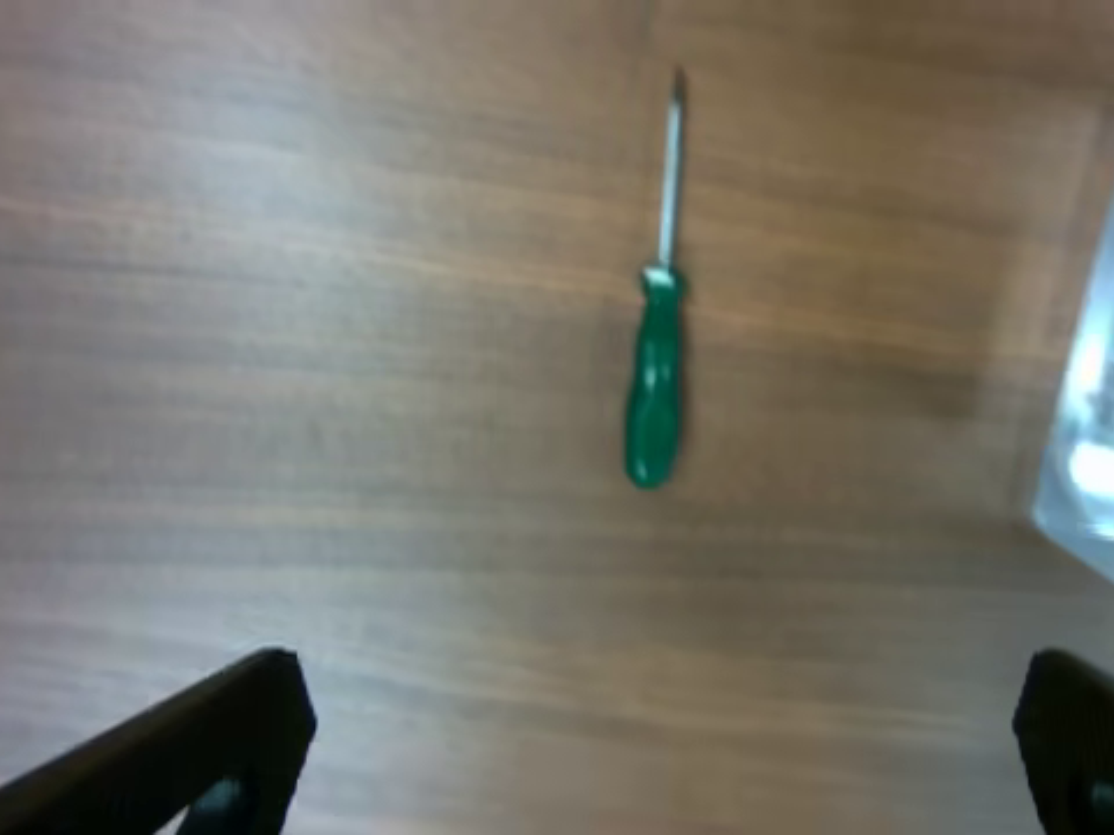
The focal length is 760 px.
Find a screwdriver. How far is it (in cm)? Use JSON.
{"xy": [655, 402], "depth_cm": 24.6}
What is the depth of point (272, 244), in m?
0.240
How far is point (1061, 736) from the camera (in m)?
0.085
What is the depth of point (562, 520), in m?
0.266
